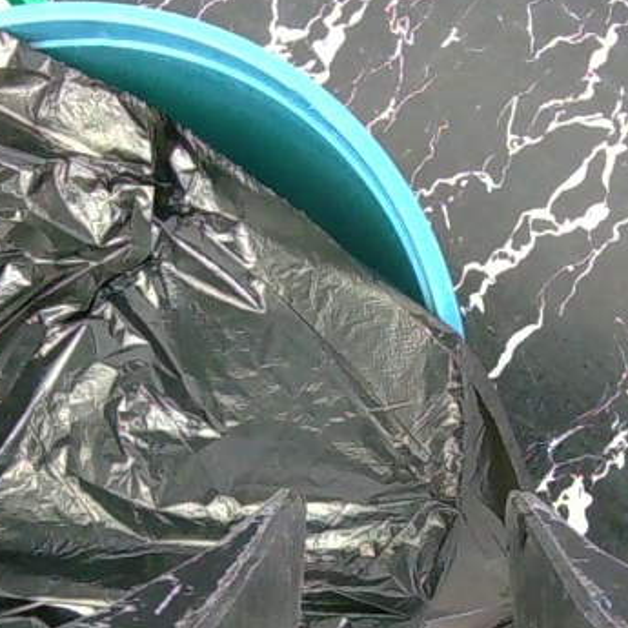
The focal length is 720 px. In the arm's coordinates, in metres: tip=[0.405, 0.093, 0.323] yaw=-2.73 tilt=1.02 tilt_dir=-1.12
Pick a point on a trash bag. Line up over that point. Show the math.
Trash bag: at (95, 343)
Spot straight below the gripper: (420, 514)
Error right in the picture ≈ -0.096 m
Error up in the picture ≈ 0.051 m
Picture right, in the arm's axes = (cos(yaw), sin(yaw)) = (cos(-2.73), sin(-2.73)) = (-0.916, -0.400)
Picture up, in the arm's axes = (-sin(yaw), cos(yaw)) = (0.400, -0.916)
Move = error right * picture right + error up * picture up = -0.096 * (-0.916, -0.400) + 0.051 * (0.400, -0.916) = (0.108, -0.008) m
Goal = tip + move = (0.405, 0.093) + (0.108, -0.008) = (0.513, 0.085) m
Length of the move = sqrt(0.108^2 + (-0.008)^2) = 0.108 m
Already lined up (within 0.02 m)? 0.108 >= 0.02, so no
